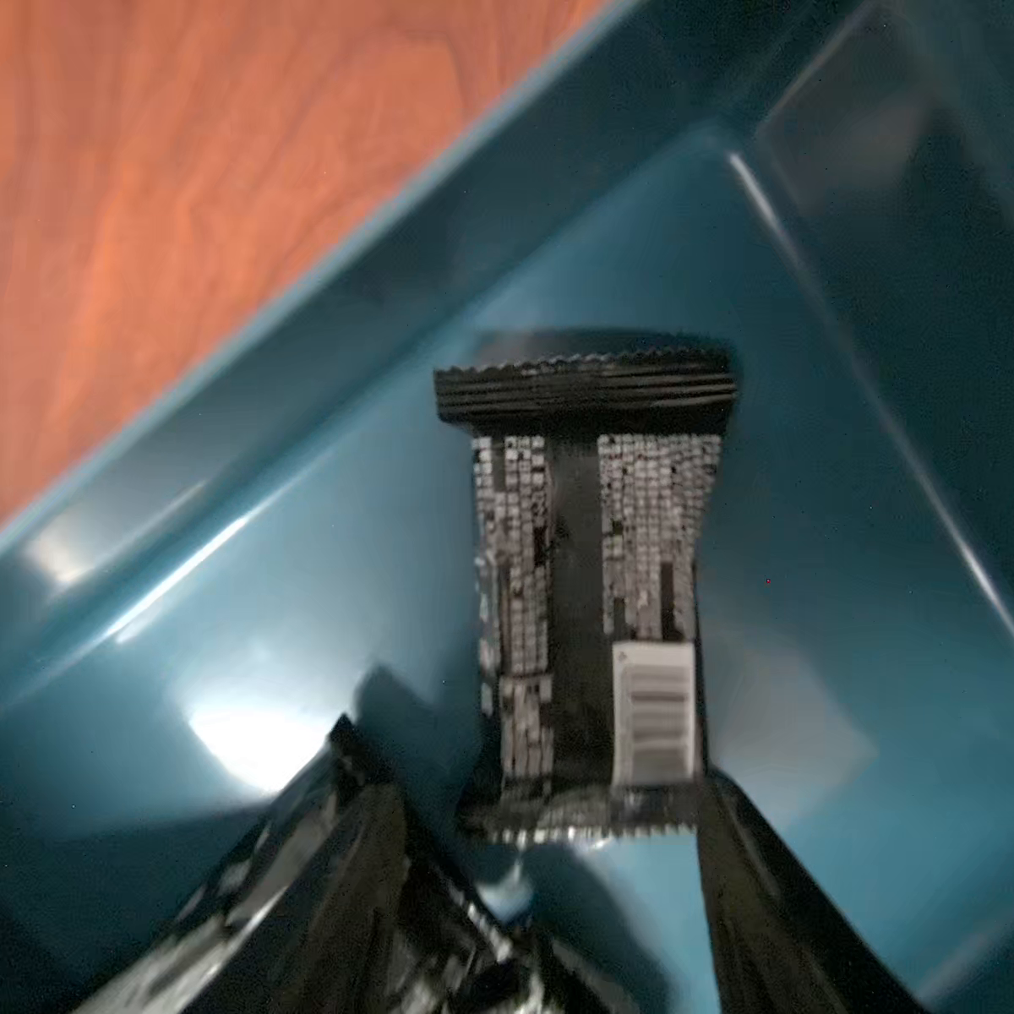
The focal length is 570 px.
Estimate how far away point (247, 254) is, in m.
0.105
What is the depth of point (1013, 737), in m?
0.133
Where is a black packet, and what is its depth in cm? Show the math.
Pixel: (595, 431)
Opposite edges: (583, 354), (611, 836)
Apparent span = sqrt((611 - 583)^2 + (836 - 354)^2) = 483 px
Physical span: about 8.4 cm
Depth = focal length * physical span / apparent span = 570 * 8.4 / 483 = 9.9 cm
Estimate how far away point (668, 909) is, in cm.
12.6
